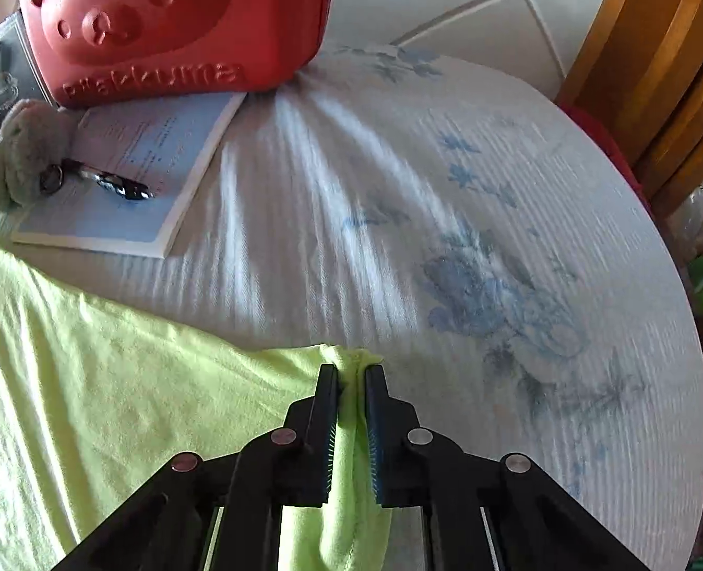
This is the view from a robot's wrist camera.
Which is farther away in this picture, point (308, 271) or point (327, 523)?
The more distant is point (308, 271).

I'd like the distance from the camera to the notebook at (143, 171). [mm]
The camera is 185 millimeters from the notebook at (143, 171).

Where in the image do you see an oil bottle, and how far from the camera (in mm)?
I don't see any oil bottle in this image.

